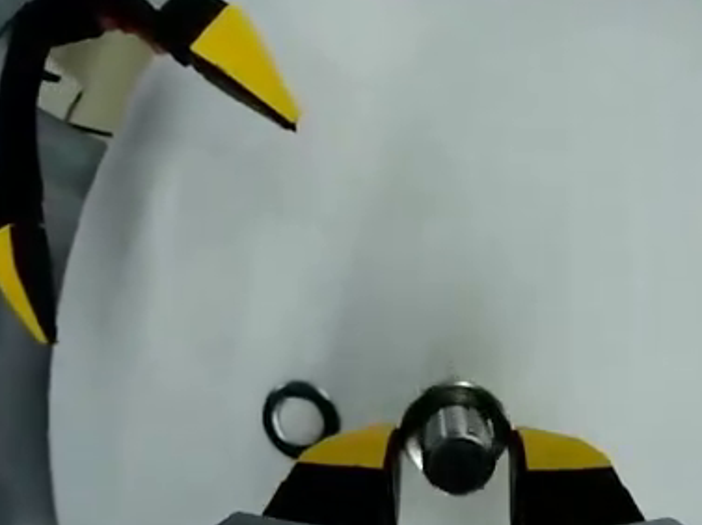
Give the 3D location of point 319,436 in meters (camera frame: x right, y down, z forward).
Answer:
(-0.016, 0.073, 0.158)

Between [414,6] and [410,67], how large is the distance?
0.050 m

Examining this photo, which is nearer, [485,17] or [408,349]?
[408,349]

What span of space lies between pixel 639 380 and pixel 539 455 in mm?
93

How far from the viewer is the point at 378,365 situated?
0.519ft

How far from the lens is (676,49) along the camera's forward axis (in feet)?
0.509

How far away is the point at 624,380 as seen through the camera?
0.437 feet

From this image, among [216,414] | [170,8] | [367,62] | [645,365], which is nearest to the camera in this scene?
[170,8]

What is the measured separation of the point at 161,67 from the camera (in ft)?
0.745

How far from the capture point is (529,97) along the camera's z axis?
0.168 m

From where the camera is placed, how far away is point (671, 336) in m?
0.131

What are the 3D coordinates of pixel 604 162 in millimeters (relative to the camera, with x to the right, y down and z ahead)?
(116, -48, 153)

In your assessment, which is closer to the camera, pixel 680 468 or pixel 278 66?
pixel 680 468

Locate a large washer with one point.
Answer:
(429, 423)

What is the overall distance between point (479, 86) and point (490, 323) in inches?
4.53

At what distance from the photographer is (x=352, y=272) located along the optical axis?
0.168 m

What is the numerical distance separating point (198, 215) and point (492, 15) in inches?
7.59

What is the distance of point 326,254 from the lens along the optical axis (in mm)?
173
